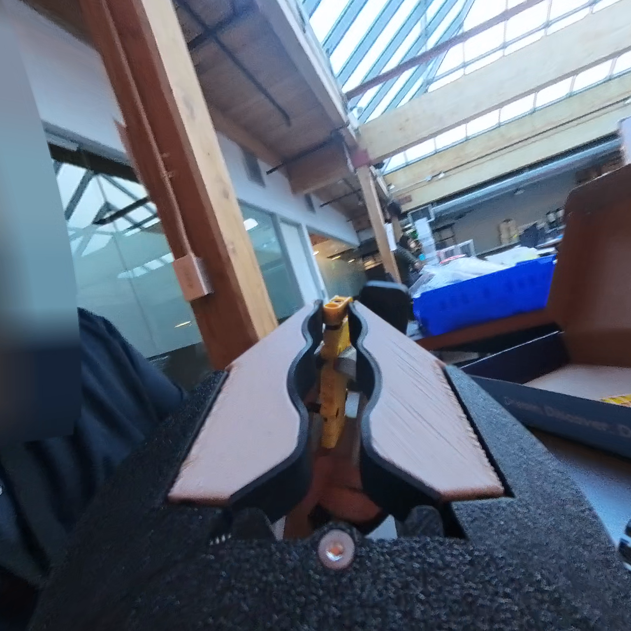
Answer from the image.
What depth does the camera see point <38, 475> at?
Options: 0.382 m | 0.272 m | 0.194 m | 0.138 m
0.272 m
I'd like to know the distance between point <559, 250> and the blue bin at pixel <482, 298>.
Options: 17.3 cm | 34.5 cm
17.3 cm
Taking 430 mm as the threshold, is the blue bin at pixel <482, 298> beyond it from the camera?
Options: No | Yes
Yes
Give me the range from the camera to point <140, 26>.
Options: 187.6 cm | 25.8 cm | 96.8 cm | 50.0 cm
96.8 cm
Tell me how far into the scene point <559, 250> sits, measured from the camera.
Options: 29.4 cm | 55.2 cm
55.2 cm
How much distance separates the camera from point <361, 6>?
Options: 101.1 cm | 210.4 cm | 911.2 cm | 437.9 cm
437.9 cm
